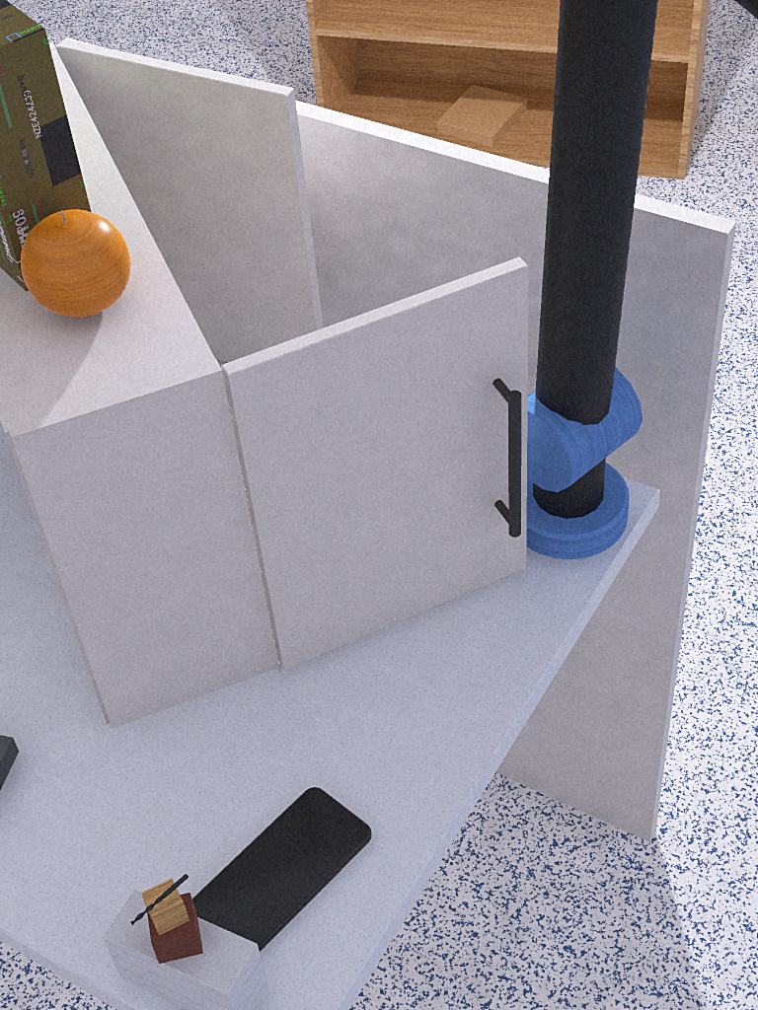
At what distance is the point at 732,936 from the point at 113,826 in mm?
1062

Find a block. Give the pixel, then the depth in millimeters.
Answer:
(192, 976), 1093 millimeters

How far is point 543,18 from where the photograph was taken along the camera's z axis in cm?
308.2

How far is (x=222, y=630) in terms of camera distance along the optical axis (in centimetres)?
130.0

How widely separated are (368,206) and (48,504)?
0.577 m

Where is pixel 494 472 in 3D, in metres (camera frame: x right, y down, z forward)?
(0.101, -0.028, 1.307)

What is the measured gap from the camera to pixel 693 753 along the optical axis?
2.203m

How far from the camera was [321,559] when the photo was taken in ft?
4.200

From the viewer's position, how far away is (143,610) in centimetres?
124.2

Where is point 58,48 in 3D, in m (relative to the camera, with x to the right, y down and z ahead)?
(-0.306, -0.436, 1.432)

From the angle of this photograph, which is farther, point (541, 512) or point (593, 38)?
point (541, 512)

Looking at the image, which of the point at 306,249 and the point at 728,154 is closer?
the point at 306,249

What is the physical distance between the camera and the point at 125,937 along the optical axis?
1.118 meters

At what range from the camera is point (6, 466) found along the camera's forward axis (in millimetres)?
1567

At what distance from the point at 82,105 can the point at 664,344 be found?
0.594 m

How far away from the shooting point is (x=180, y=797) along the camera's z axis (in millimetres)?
1279

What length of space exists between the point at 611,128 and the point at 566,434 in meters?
0.309

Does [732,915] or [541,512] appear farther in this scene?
[732,915]
